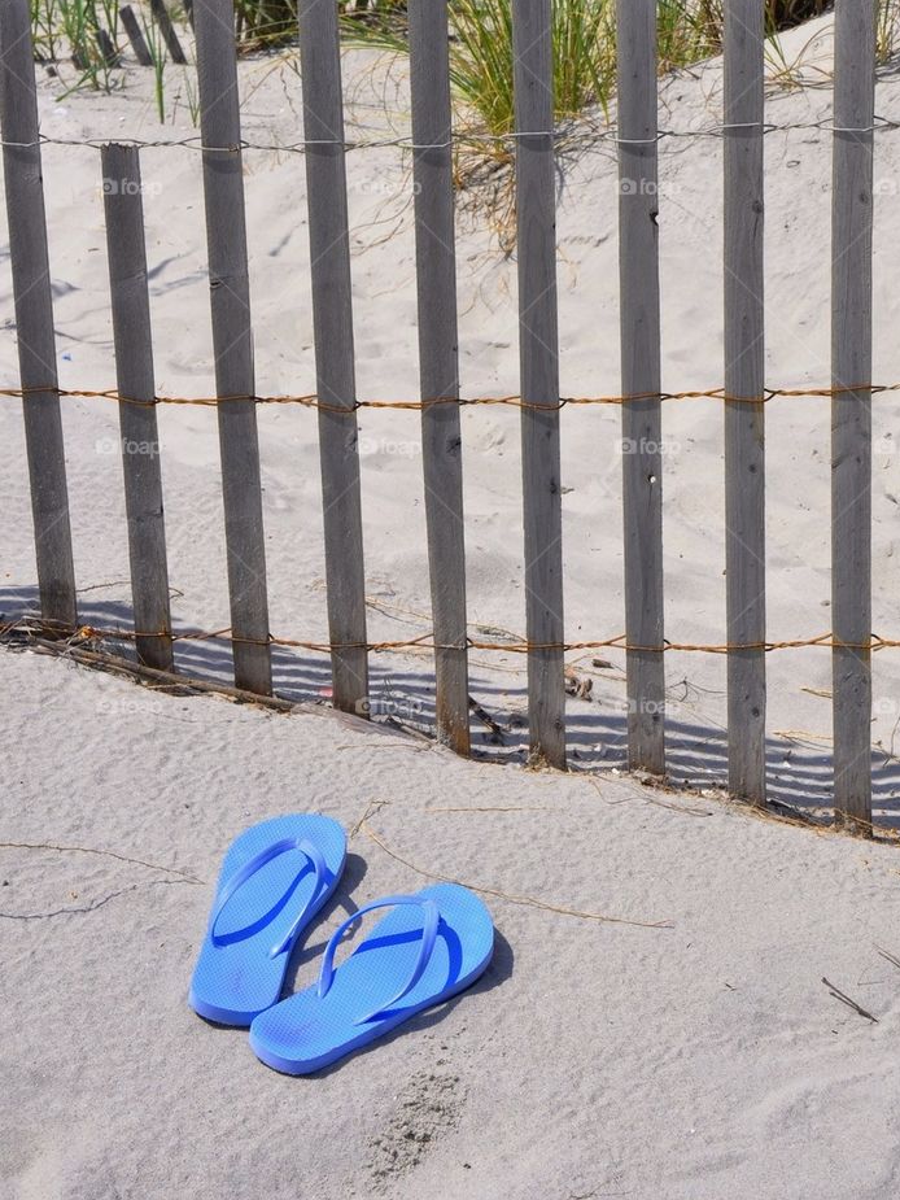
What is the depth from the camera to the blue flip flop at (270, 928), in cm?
219.9
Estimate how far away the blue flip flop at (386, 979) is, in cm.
209.4
